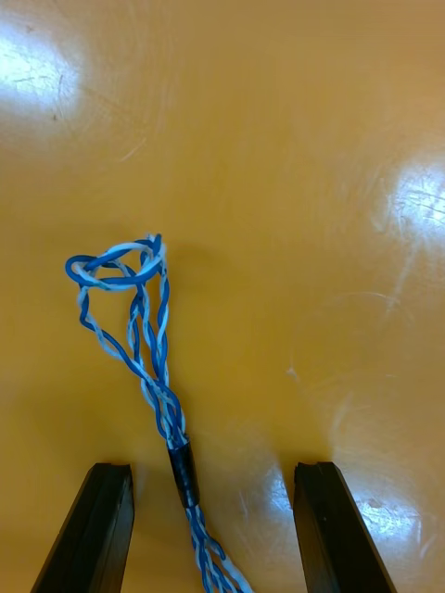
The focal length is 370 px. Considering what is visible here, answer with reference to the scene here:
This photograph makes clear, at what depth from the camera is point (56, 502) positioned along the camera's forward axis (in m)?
0.104

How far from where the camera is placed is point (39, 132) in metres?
0.077

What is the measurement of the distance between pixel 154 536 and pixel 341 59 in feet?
0.432

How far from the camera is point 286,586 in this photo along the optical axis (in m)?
0.113

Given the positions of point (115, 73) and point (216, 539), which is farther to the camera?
point (216, 539)

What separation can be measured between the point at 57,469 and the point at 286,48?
0.387 feet

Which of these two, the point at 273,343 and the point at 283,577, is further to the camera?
the point at 283,577

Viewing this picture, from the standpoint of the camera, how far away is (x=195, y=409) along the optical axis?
95mm

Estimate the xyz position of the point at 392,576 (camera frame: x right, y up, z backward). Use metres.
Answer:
(0.055, -0.086, -0.111)

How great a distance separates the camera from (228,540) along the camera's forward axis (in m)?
0.108

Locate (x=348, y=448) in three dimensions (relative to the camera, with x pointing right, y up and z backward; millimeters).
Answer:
(36, -42, -99)

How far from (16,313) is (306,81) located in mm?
84

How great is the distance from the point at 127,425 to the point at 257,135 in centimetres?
7.8

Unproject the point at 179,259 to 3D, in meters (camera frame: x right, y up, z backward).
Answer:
(-0.008, 0.008, -0.084)

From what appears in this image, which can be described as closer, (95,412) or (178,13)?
(178,13)

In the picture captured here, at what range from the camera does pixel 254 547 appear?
10.9 cm

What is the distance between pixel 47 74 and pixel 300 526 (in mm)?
120

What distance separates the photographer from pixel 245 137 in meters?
0.078

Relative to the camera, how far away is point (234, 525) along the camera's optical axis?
106 mm

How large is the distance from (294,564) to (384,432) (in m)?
0.052

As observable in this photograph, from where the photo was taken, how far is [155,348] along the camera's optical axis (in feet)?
0.285
